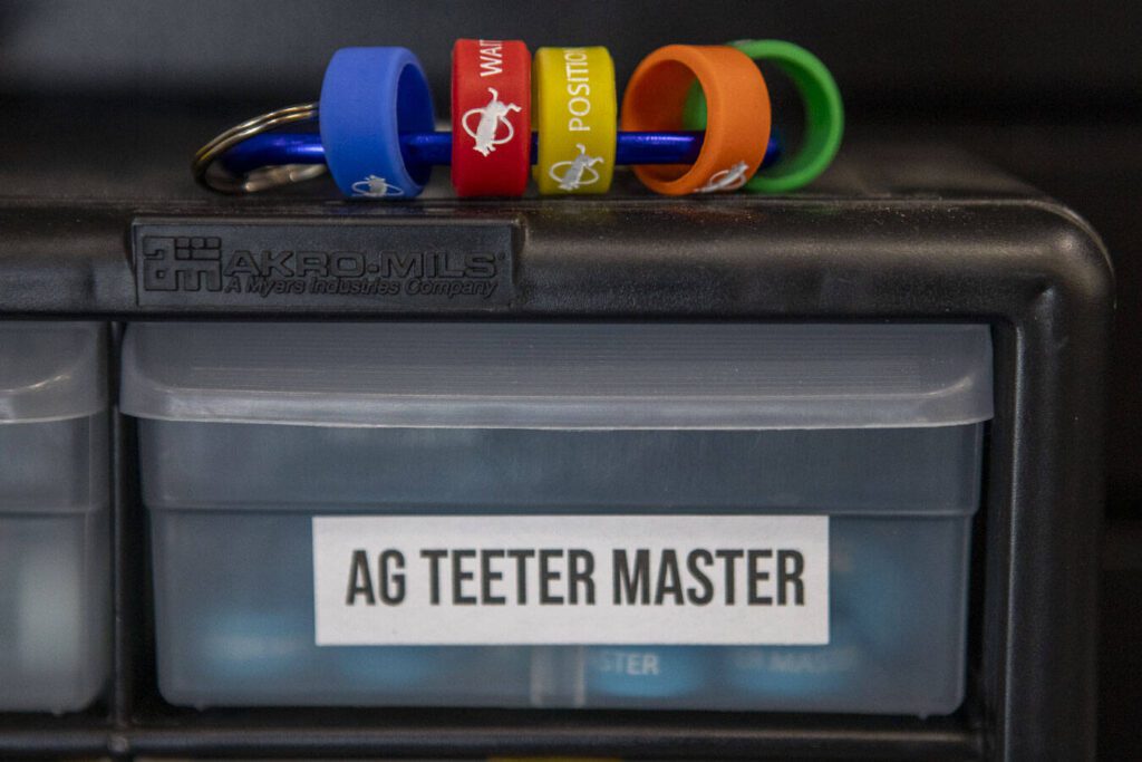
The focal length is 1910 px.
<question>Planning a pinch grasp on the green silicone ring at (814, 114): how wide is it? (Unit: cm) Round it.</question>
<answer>2cm</answer>
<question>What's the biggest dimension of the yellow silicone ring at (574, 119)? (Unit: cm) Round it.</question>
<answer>2cm</answer>
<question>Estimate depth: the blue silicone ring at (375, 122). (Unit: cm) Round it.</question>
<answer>25cm</answer>
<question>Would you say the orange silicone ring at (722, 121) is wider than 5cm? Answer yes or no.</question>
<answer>No</answer>
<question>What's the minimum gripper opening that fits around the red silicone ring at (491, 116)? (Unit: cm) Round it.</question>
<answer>1cm</answer>
